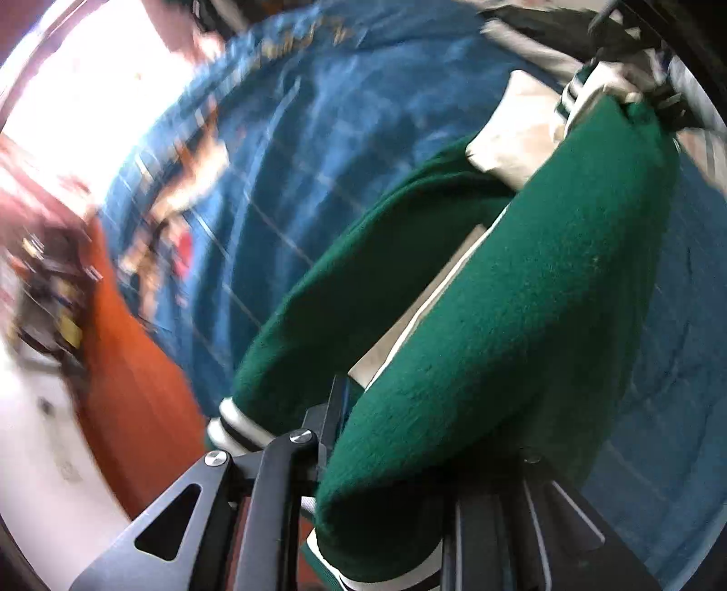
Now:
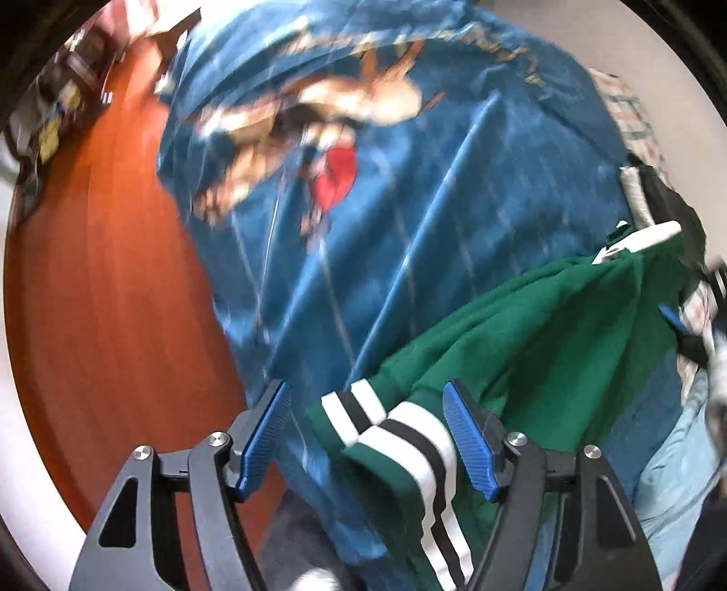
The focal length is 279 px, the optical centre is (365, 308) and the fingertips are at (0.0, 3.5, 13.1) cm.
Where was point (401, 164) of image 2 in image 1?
[217, 213]
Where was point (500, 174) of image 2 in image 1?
[312, 143]
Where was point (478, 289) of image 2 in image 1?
[313, 256]
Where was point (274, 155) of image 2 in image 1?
[155, 268]
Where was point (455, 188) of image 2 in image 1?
[254, 197]
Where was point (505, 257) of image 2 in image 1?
[343, 207]
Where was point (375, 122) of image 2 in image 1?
[200, 198]
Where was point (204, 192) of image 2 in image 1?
[137, 313]
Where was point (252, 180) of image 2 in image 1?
[152, 292]
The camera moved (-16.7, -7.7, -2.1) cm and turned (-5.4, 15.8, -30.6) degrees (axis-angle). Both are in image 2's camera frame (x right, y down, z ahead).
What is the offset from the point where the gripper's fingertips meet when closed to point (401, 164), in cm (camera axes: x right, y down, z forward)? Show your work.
Match in image 1: (217, 213)
Lens distortion: too large to triangulate
Depth by eye ≈ 21.6 cm
Right of the camera ≈ 3.1 cm
Down from the camera ≈ -12.4 cm
Offset = (right, down, depth) - fingertips = (3.1, -12.4, 21.6) - (0.0, 3.5, 13.1) = (3.1, -15.9, 8.5) cm
Between the fingers? no
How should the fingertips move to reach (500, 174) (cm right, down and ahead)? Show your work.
Match in image 1: (312, 143)
Lens distortion: too large to triangulate
Depth by eye ≈ 25.5 cm
Right of the camera ≈ 14.9 cm
Down from the camera ≈ -14.8 cm
Offset = (right, down, depth) - fingertips = (14.9, -14.8, 25.5) - (0.0, 3.5, 13.1) = (14.9, -18.3, 12.4) cm
Between the fingers? no
